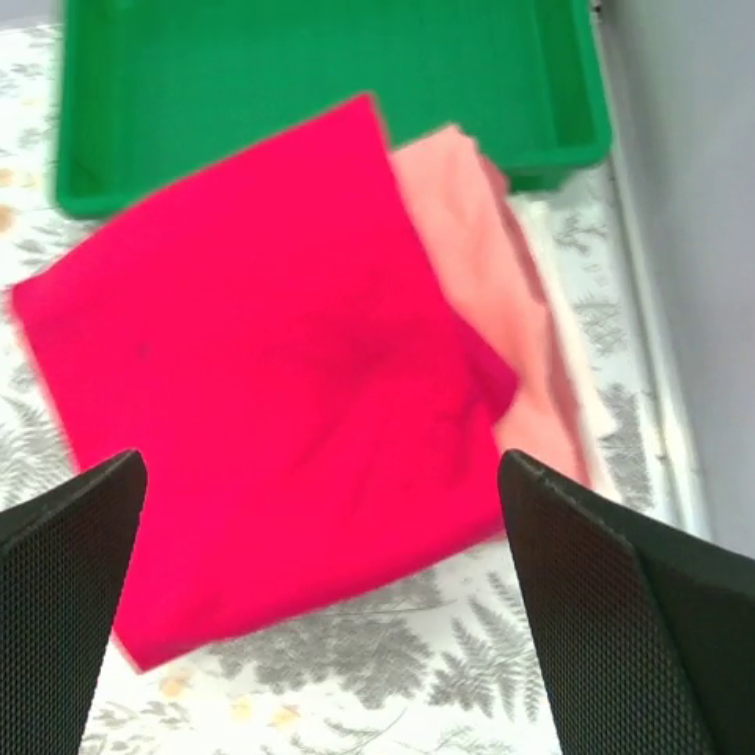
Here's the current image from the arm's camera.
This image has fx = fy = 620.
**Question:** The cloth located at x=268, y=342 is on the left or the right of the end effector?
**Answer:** left

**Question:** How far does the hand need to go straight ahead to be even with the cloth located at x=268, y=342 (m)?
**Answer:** 0.13 m

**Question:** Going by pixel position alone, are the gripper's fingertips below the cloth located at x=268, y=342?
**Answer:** yes

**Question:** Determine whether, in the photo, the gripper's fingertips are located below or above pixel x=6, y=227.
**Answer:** below

